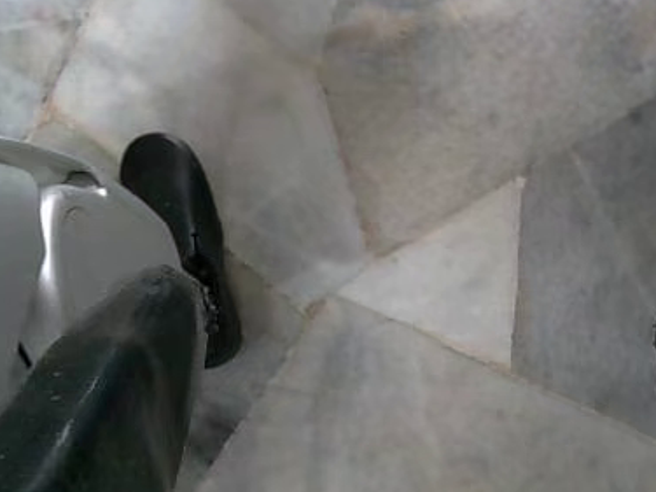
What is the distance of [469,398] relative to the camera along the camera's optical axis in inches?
25.06

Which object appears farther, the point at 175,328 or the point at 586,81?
the point at 586,81

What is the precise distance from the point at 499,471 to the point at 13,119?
526 mm

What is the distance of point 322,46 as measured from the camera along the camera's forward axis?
594 mm

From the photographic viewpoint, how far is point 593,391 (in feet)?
2.107

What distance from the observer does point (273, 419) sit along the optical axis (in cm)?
62.8

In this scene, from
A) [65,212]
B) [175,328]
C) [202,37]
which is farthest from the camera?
[202,37]

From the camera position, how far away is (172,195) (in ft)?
1.852

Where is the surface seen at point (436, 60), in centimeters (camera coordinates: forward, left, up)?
(60.0, -9.1, 15.4)

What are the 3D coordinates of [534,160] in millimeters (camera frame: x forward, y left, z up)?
(613, -179, 74)

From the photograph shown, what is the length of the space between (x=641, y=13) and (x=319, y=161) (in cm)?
30.3

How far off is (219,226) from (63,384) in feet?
1.759

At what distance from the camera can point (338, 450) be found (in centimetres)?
63.5

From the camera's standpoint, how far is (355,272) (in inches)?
24.29

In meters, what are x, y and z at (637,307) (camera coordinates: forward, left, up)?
(0.634, -0.285, -0.057)

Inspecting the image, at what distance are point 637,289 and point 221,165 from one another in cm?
38.9

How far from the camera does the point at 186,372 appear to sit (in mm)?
92

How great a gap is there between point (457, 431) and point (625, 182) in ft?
0.888

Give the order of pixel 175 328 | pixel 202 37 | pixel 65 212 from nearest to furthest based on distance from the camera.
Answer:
1. pixel 175 328
2. pixel 65 212
3. pixel 202 37

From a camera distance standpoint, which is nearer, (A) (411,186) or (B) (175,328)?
(B) (175,328)

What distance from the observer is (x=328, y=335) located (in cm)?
62.2

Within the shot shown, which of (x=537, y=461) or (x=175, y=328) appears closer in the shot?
(x=175, y=328)

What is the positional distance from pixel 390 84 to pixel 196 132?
0.546 feet
